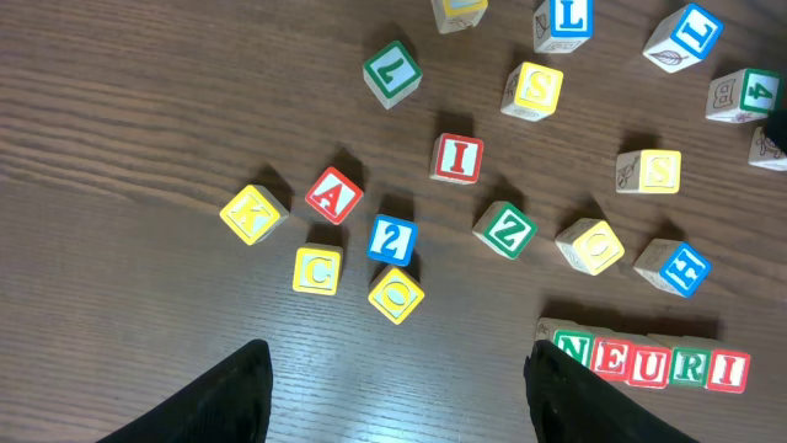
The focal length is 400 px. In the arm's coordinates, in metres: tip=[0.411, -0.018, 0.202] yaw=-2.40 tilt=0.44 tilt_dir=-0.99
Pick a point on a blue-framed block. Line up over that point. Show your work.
Blue-framed block: at (384, 257)
Where the gripper would land: (373, 260)
Offset right in the picture ≈ 0.008 m
Offset up in the picture ≈ 0.005 m
Picture right, in the arm's axes = (cos(yaw), sin(yaw)) = (cos(-2.40), sin(-2.40)) = (-0.737, -0.675)
Picture up, in the arm's axes = (-sin(yaw), cos(yaw)) = (0.675, -0.737)
Move = offset right · picture right + offset up · picture up = 0.008 · (-0.737, -0.675) + 0.005 · (0.675, -0.737) = (-0.003, -0.009) m
New position = tip + move = (0.411, -0.018) + (-0.003, -0.009) = (0.408, -0.027) m
Distance to move = √((-0.003)² + (-0.009)²) = 0.009 m
Already lined up (within 0.02 m)? 0.009 < 0.02, so yes
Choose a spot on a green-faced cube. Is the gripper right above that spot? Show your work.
Green-faced cube: at (391, 71)
Where the gripper would land: (373, 260)
Offset right in the picture ≈ 0.010 m
Offset up in the picture ≈ 0.131 m
Picture right, in the arm's axes = (cos(yaw), sin(yaw)) = (cos(-2.40), sin(-2.40)) = (-0.737, -0.675)
Picture up, in the arm's axes = (-sin(yaw), cos(yaw)) = (0.675, -0.737)
Move = offset right · picture right + offset up · picture up = 0.010 · (-0.737, -0.675) + 0.131 · (0.675, -0.737) = (0.081, -0.103) m
New position = tip + move = (0.411, -0.018) + (0.081, -0.103) = (0.492, -0.121) m
Distance to move = √(0.081² + (-0.103)²) = 0.131 m
Lined up (within 0.02 m)? 0.131 ≥ 0.02, so no
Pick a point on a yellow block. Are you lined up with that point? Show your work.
Yellow block: at (397, 293)
Where the gripper would land: (373, 260)
Offset right in the picture ≈ 0.017 m
Offset up in the picture ≈ -0.020 m
Picture right, in the arm's axes = (cos(yaw), sin(yaw)) = (cos(-2.40), sin(-2.40)) = (-0.737, -0.675)
Picture up, in the arm's axes = (-sin(yaw), cos(yaw)) = (0.675, -0.737)
Move = offset right · picture right + offset up · picture up = 0.017 · (-0.737, -0.675) + (-0.020) · (0.675, -0.737) = (-0.026, 0.003) m
New position = tip + move = (0.411, -0.018) + (-0.026, 0.003) = (0.385, -0.015) m
Distance to move = √((-0.026)² + 0.003²) = 0.026 m
Lined up (within 0.02 m)? 0.026 ≥ 0.02, so no
